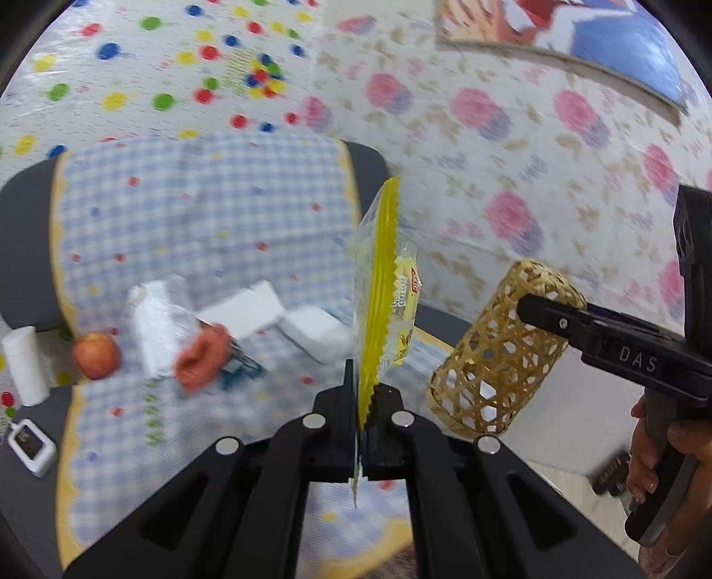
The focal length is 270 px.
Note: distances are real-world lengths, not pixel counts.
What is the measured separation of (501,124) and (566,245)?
0.31 meters

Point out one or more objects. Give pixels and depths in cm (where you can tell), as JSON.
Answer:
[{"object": "checked cloth", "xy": [200, 214], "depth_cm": 37.0}, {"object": "white roll", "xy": [24, 366]}, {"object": "red apple", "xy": [95, 355]}]

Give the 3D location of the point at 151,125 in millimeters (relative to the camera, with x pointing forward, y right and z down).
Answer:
(368, -430, -369)

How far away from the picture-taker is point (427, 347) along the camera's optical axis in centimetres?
43.0

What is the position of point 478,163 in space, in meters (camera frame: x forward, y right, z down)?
(0.535, 0.288, -0.319)

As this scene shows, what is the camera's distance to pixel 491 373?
179 mm

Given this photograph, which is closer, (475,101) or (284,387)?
(284,387)

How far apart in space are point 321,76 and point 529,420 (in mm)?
1236

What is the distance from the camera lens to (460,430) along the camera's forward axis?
0.20 m

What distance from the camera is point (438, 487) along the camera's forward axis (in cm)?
5.0

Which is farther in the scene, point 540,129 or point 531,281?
point 540,129

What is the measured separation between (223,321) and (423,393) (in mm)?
332

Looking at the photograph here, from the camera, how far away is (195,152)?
0.34 meters

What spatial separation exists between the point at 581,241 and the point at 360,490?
2.097ft

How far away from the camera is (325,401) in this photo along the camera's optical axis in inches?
3.60

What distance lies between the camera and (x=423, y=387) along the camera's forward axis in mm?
339

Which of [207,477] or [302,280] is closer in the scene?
[207,477]

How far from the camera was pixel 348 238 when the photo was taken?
55.4 centimetres
